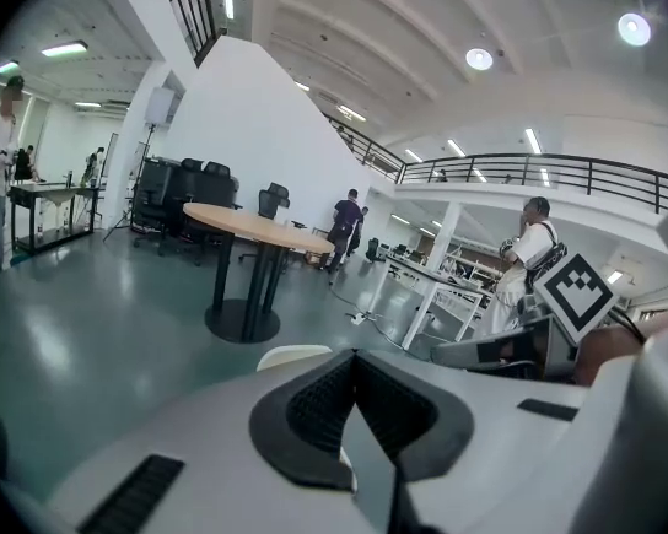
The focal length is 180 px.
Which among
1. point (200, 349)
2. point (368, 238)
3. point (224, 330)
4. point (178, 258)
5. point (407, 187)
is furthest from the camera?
point (368, 238)

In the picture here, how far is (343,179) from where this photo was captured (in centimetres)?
312.7

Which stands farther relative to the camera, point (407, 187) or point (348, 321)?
point (407, 187)

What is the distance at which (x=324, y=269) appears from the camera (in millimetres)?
3194

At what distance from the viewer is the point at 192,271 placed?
1.59 m

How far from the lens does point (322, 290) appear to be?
2.30 m

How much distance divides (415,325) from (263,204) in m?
2.17

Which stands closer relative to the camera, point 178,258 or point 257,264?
point 257,264

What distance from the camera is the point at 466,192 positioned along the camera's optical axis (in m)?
2.95

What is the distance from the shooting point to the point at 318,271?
2.96m

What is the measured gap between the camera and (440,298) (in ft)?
10.60

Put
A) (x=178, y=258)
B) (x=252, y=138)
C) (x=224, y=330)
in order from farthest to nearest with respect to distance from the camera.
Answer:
(x=252, y=138), (x=178, y=258), (x=224, y=330)

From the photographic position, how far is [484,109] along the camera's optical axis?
266.3 cm

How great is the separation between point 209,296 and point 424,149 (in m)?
7.01

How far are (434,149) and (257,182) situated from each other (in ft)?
18.69

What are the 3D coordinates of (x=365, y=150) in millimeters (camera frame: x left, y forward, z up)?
(-768, 4232, 3006)

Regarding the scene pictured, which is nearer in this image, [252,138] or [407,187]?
[252,138]

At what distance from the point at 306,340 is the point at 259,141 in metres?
2.79

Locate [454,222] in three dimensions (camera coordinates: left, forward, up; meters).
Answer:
(-2.372, 3.162, 0.866)

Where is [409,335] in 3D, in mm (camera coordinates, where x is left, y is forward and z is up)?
(-641, 1472, -599)

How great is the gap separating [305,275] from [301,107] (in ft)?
8.80

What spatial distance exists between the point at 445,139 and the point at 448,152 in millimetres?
716

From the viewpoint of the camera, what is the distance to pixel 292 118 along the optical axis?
2422 mm
